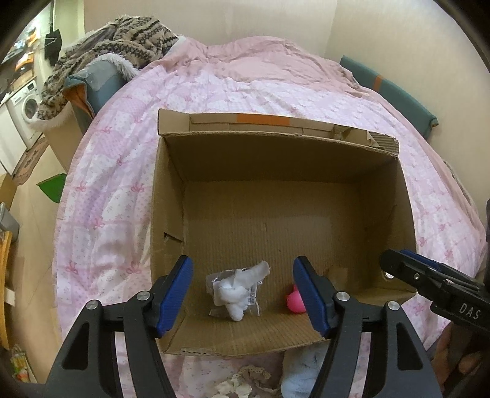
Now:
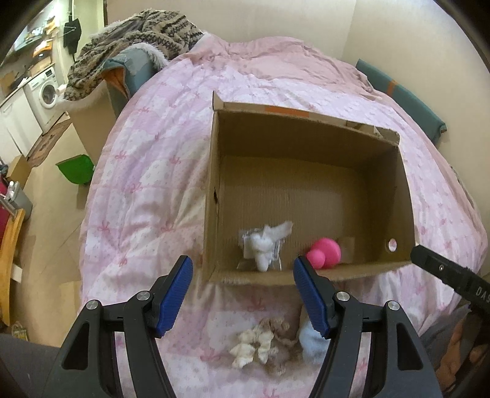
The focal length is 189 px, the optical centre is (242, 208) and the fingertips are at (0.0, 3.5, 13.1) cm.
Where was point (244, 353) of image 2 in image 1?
out of view
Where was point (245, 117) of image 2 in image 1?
[199, 139]
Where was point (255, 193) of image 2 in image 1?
[225, 225]
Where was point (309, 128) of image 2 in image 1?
[286, 144]
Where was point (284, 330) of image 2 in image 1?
[265, 378]
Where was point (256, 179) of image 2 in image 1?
[226, 209]
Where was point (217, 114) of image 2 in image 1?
[163, 139]
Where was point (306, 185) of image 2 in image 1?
[287, 210]
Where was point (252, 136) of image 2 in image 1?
[214, 160]
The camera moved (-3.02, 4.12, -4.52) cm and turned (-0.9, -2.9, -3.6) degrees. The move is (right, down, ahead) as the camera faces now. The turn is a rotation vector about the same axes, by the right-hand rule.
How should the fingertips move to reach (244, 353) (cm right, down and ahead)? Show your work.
Match in image 1: out of view, so can't triangulate
Depth by eye ≈ 15.9 cm
Right of the camera ≈ 0.2 cm
Down from the camera ≈ 15.6 cm
From the fingertips = (right, down, depth) − fingertips = (0.2, 15.6, 15.9) − (0.0, 3.5, 13.1) = (0.2, 12.1, 2.8) cm
Would the fingertips close on that exact spot? no
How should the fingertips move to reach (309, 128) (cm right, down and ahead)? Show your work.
Match in image 1: (286, 144)
Lens distortion: too large to triangulate
Depth by eye ≈ 21.7 cm
Right of the camera ≈ 8.5 cm
Down from the camera ≈ -10.3 cm
From the fingertips = (right, down, depth) − fingertips = (8.5, -10.3, 21.7) − (0.0, 3.5, 13.1) = (8.5, -13.8, 8.6) cm
Would the fingertips close on that exact spot? no
